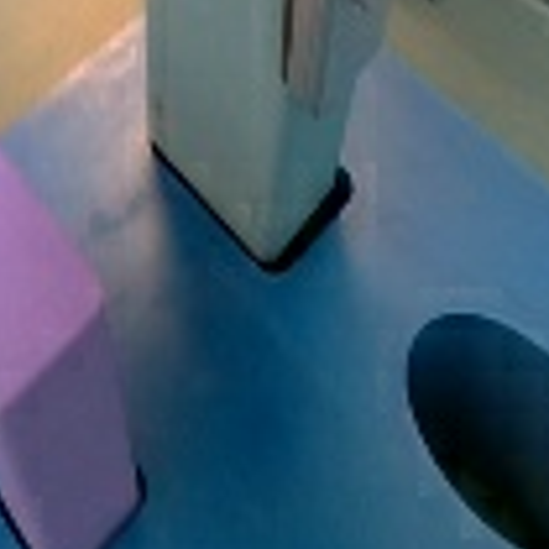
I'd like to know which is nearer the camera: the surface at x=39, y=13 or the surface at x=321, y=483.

the surface at x=321, y=483

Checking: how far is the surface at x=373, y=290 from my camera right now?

about 18.2 cm

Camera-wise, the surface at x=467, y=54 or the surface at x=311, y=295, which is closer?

the surface at x=311, y=295

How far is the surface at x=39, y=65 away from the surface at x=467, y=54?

about 14.8 cm

